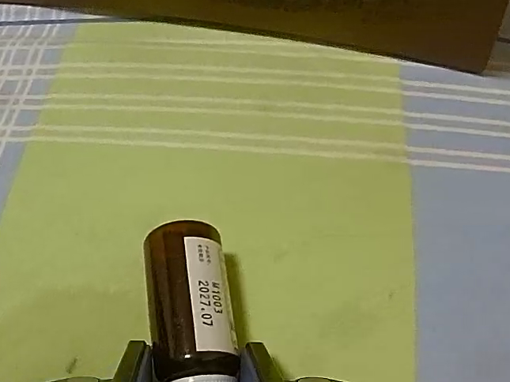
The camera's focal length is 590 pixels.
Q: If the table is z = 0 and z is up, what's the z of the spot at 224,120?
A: Relative to the table, the height of the spot at 224,120 is 0 mm.
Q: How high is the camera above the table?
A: The camera is 173 mm above the table.
